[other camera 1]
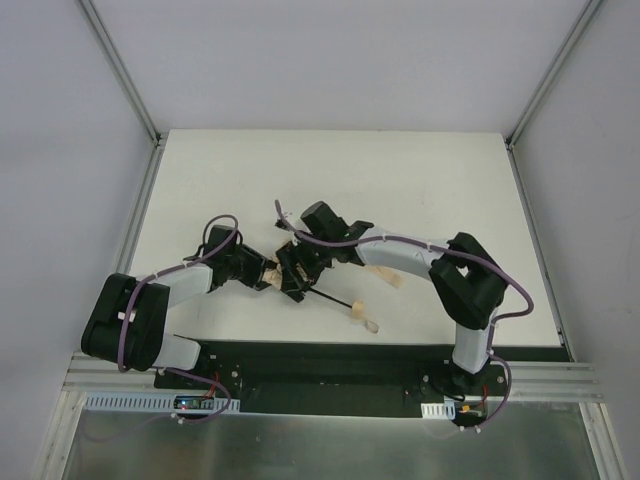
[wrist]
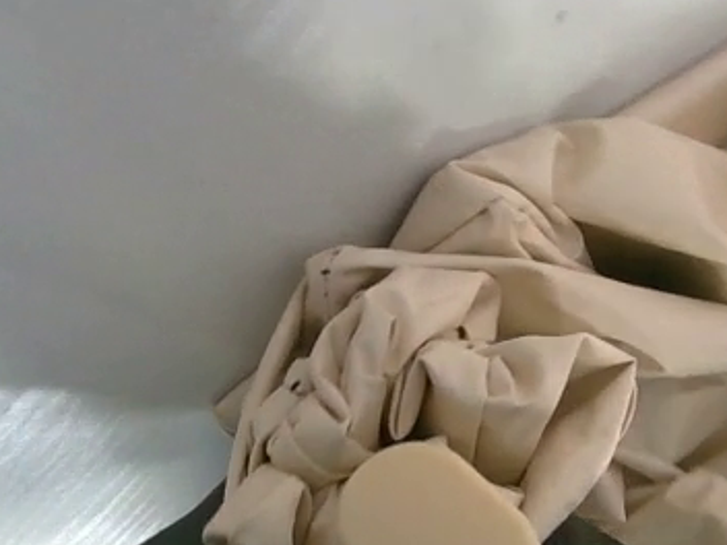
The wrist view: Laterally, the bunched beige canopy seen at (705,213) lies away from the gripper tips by 5 centimeters right.
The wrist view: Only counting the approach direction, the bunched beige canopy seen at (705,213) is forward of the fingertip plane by 2 centimeters.
